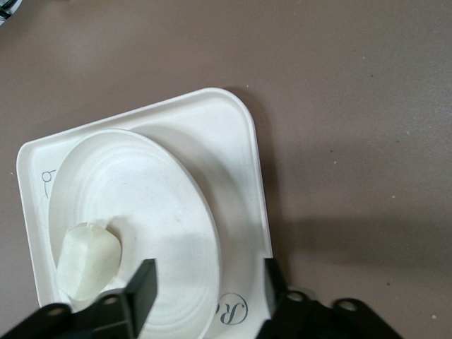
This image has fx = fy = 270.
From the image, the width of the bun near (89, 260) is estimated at 52 mm.
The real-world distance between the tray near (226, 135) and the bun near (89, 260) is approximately 159 mm.
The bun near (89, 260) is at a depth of 232 mm.
